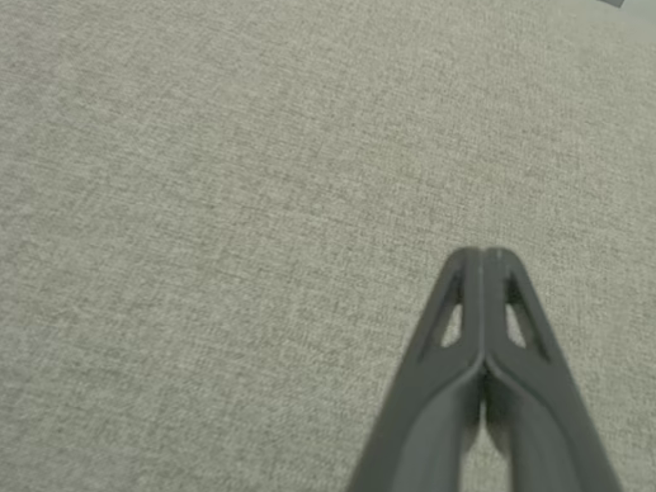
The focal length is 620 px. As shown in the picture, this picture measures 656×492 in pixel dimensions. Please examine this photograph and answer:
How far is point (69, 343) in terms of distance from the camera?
161mm

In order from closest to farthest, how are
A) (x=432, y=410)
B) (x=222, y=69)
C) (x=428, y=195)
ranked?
(x=432, y=410) < (x=428, y=195) < (x=222, y=69)

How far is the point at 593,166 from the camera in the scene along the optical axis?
0.764ft

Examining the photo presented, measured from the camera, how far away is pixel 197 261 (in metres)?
0.18

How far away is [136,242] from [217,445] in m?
0.06

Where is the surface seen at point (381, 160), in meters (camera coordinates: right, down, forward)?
(0.019, -0.030, 0.215)

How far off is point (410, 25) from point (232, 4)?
0.08 metres

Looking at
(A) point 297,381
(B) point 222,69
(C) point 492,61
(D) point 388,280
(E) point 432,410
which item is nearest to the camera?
(E) point 432,410

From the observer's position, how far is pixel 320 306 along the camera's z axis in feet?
0.57

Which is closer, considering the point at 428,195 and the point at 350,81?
the point at 428,195

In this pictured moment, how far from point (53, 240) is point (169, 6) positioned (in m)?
0.12

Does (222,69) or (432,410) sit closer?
(432,410)

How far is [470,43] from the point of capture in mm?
280

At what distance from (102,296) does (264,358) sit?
1.71 inches

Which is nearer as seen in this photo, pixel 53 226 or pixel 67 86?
pixel 53 226

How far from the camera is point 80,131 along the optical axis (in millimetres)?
205

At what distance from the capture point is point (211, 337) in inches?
6.53

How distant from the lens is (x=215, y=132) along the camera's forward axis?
0.698 ft

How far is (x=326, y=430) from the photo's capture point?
0.506 ft

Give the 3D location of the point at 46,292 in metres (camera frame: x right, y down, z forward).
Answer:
(-0.068, 0.011, 0.169)

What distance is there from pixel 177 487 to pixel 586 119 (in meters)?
0.21

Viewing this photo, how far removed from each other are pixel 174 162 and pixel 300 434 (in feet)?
0.31

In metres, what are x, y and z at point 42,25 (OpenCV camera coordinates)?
(-0.099, -0.078, 0.238)
